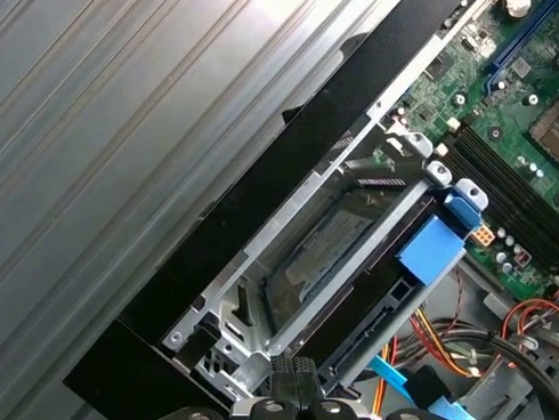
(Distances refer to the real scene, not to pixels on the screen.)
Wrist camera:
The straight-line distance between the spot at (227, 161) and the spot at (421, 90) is sixteen centimetres.
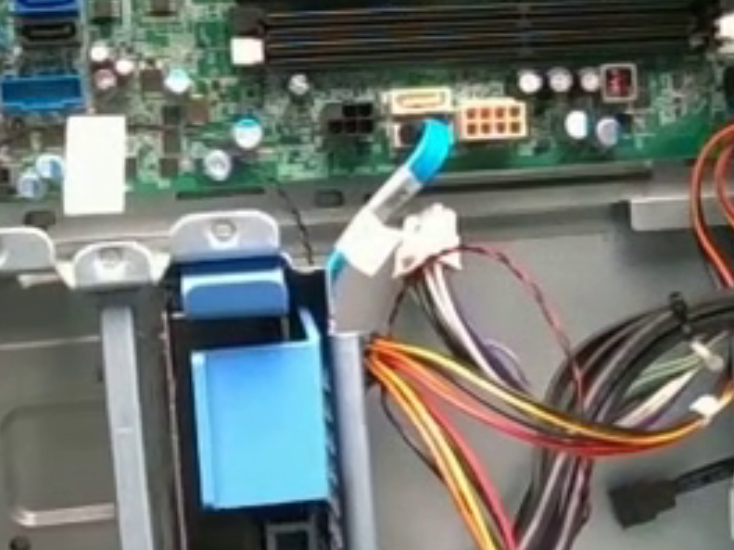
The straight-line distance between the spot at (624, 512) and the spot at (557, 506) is seven centimetres.
